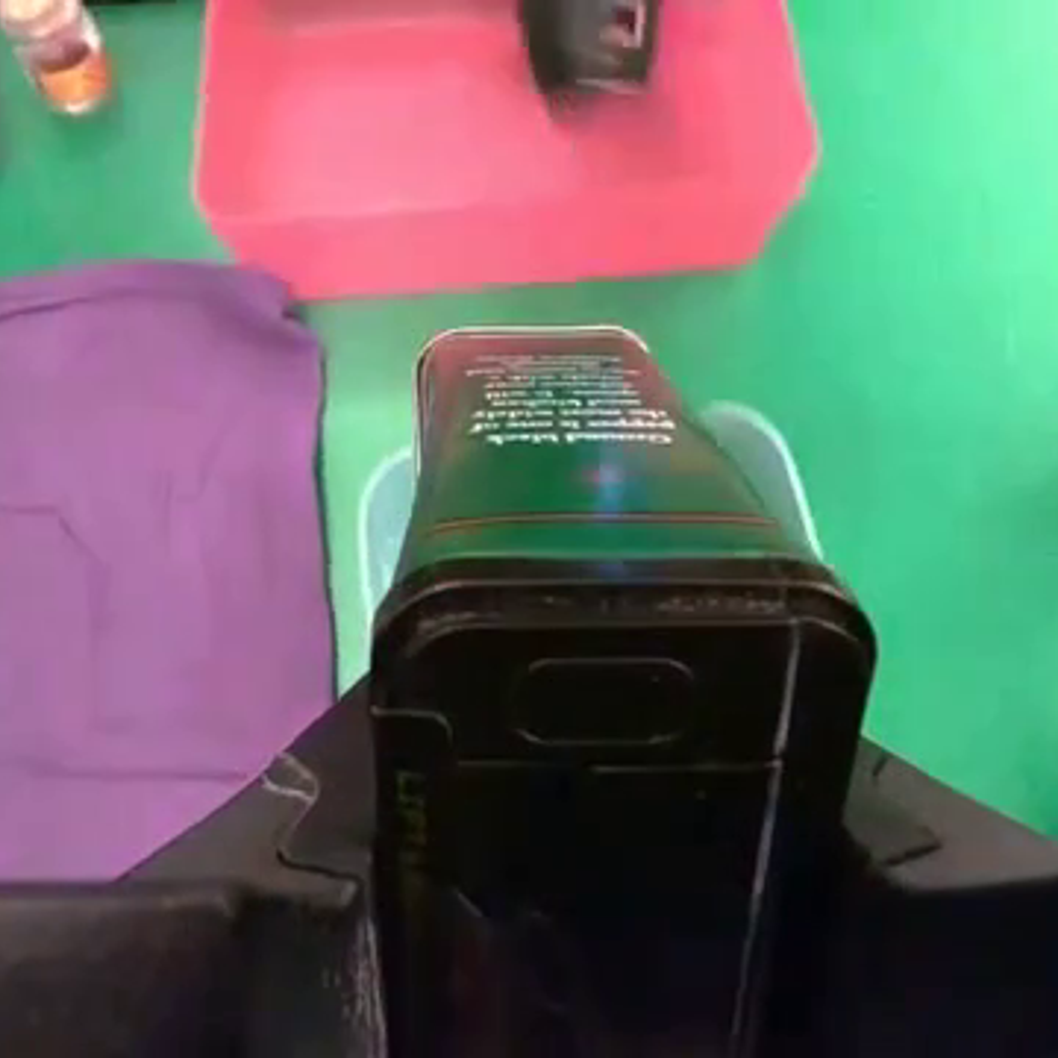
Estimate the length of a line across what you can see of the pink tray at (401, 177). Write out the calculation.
True size ≈ 25.8 cm
Opposite edges: (198, 148), (818, 148)
Size in pixels = 818 - 198 = 620 px
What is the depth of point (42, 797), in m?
0.366
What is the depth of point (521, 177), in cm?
46.5
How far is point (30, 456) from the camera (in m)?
0.418
